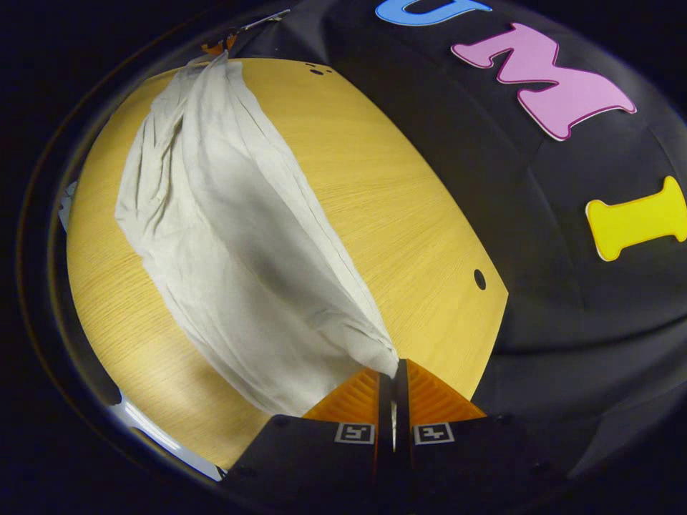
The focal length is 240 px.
Along the camera's viewing axis, point x=507, y=388 is 49.0 centimetres out.
In camera coordinates, the round-cornered wooden table near x=389, y=201 has a depth of 37.7 centimetres.
The vector from the round-cornered wooden table near x=389, y=201 to point x=426, y=263 has a length of 13.7 centimetres.
The distance between the lens and point x=250, y=273 is 19.5 centimetres.
Measured from the camera, point x=402, y=123 sits behind point x=545, y=151 by 19.1 centimetres.
Point x=434, y=224 sits 41.9 centimetres from the camera.
The segment joining point x=402, y=123 and point x=250, y=273 has a length of 50.0 centimetres.
